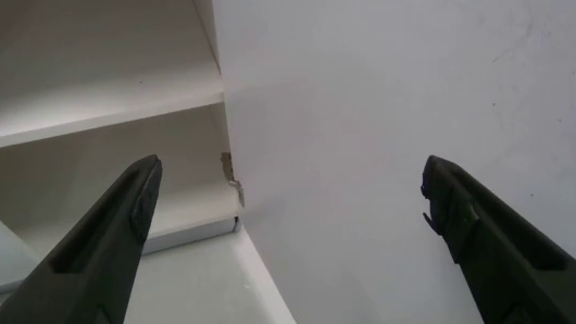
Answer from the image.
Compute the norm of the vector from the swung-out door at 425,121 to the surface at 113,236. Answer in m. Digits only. 0.142
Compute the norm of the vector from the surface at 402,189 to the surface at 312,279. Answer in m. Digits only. 0.239
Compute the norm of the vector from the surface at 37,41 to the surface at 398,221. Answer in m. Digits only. 0.614
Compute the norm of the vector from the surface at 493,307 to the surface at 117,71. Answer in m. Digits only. 0.534
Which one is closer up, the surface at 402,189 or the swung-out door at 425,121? swung-out door at 425,121
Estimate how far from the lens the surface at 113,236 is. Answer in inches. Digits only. 3.3
